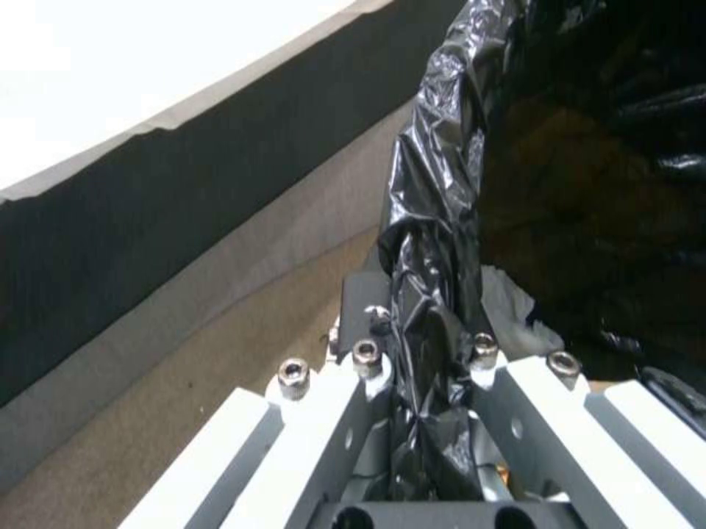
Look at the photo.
1. How much distance separates the camera from pixel [223, 216] (millimetres)? Tell me briefly.
362 millimeters or so.
2. Which one's nearer, pixel [261, 94] or pixel [59, 384]? Answer in a sentence.
Pixel [261, 94] is closest.
3. How far does the camera sit from pixel [34, 476] (millimetres)? Answer in a sentence.
Pixel [34, 476] sits about 439 millimeters away.
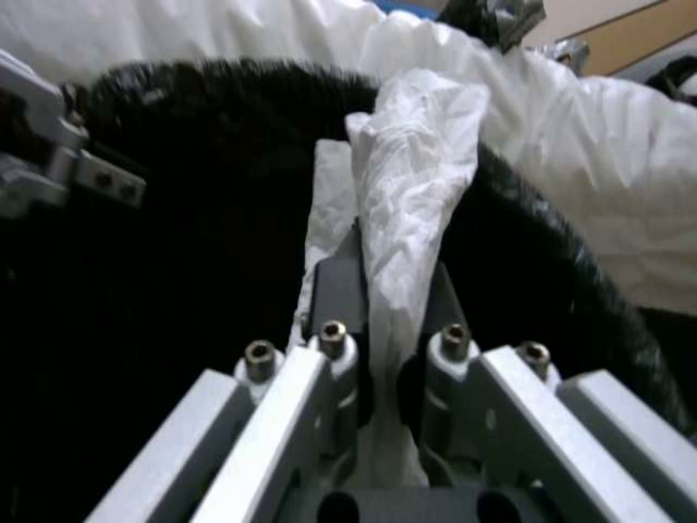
4. How much distance separates the camera from pixel [553, 138] (millimetres)? Tell me briefly.
353 millimeters or so.
5. Which one's nearer, pixel [632, 27] or pixel [660, 241]? Answer in a sentence.
Pixel [660, 241] is closest.
6. How far does the camera sit from pixel [37, 61] (millimetres)? Answer in a sentence.
Pixel [37, 61] sits about 282 millimeters away.
